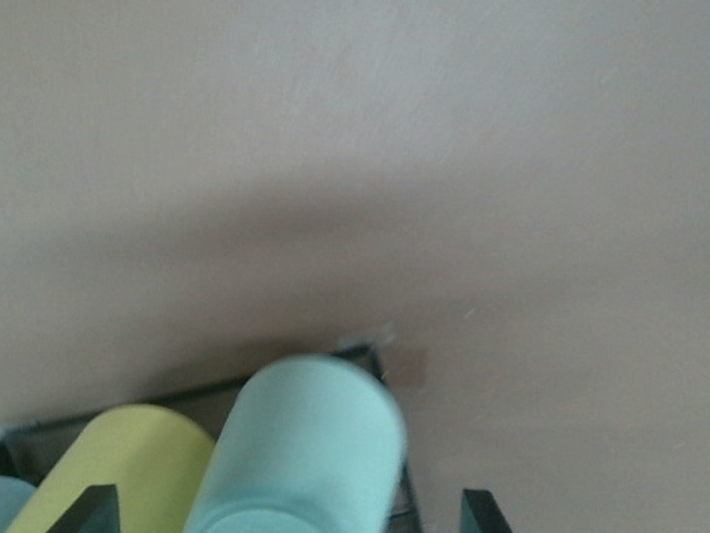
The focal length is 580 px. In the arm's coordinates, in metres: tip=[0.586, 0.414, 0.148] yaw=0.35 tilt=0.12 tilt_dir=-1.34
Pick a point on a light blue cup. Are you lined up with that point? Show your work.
Light blue cup: pixel (285, 529)
Spot straight below the gripper: (298, 474)
Gap right in the image ≈ -0.004 m
Gap up in the image ≈ -0.012 m
Image right, in the arm's axes = (cos(yaw), sin(yaw)) = (cos(0.35), sin(0.35)) = (0.939, 0.343)
Image up, in the arm's axes = (-sin(yaw), cos(yaw)) = (-0.343, 0.939)
Move = gap right × image right + gap up × image up = -0.004 × (0.939, 0.343) + (-0.012) × (-0.343, 0.939) = (0.000, -0.013) m
Target = tip + move = (0.586, 0.414) + (0.000, -0.013) = (0.586, 0.401) m
Length of the move = √(0.000² + (-0.013)²) = 0.013 m
Lined up (within 0.02 m)? 0.013 < 0.02, so yes
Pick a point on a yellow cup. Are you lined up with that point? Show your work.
Yellow cup: pixel (147, 449)
Spot straight below the gripper: (298, 474)
Gap right in the image ≈ -0.060 m
Gap up in the image ≈ -0.012 m, ignoring height (the point only appears above the landing spot because of the viewpoint)
Image right, in the arm's axes = (cos(yaw), sin(yaw)) = (cos(0.35), sin(0.35)) = (0.939, 0.343)
Image up, in the arm's axes = (-sin(yaw), cos(yaw)) = (-0.343, 0.939)
Move = gap right × image right + gap up × image up = -0.060 × (0.939, 0.343) + (-0.012) × (-0.343, 0.939) = (-0.052, -0.032) m
Target = tip + move = (0.586, 0.414) + (-0.052, -0.032) = (0.534, 0.382) m
Length of the move = √((-0.052)² + (-0.032)²) = 0.061 m
Lined up (within 0.02 m)? 0.061 ≥ 0.02, so no
